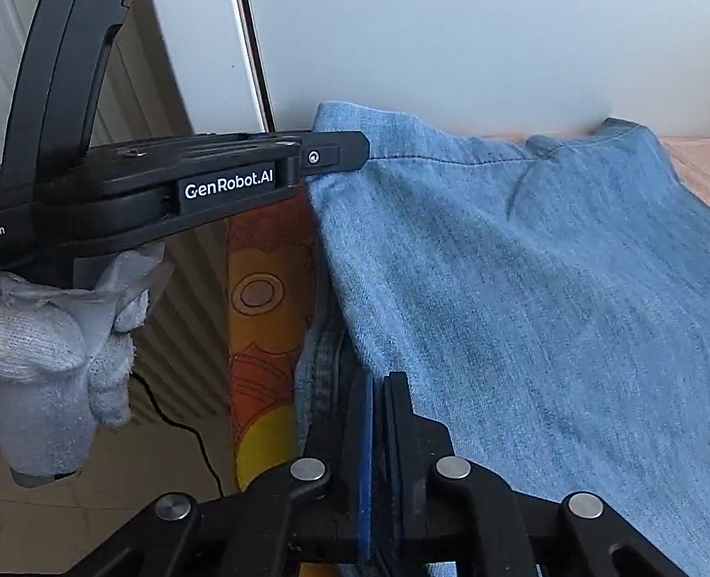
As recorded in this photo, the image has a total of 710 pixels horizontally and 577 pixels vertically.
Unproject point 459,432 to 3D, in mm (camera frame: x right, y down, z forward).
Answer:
(31, 43, 121)

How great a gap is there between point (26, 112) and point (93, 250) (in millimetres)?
40

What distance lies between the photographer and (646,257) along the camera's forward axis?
16.9 cm

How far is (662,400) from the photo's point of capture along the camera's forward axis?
126 mm

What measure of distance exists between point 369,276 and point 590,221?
0.115 metres

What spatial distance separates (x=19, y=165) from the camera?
0.076 meters

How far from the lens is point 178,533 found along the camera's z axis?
0.207 feet

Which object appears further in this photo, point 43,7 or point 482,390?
point 482,390

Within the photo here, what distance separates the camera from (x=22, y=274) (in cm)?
8.3

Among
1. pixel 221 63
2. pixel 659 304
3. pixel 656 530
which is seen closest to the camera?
pixel 656 530

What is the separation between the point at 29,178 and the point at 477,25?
0.205 m

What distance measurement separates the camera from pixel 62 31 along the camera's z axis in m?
0.070

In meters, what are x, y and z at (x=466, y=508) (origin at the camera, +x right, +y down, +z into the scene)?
(0.021, 0.042, 0.072)

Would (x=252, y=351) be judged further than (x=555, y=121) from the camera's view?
No

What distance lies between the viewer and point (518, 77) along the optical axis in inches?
8.32

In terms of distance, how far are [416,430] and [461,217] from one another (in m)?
0.099

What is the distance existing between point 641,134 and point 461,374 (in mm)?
201

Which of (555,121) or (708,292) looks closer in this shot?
(708,292)

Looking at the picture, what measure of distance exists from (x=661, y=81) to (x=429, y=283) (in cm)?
24.3

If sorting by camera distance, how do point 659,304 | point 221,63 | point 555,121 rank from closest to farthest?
point 659,304 < point 221,63 < point 555,121

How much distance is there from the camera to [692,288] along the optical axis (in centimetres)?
15.7

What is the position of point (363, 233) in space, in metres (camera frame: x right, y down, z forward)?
(0.003, -0.021, 0.165)

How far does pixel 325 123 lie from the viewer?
19.0cm
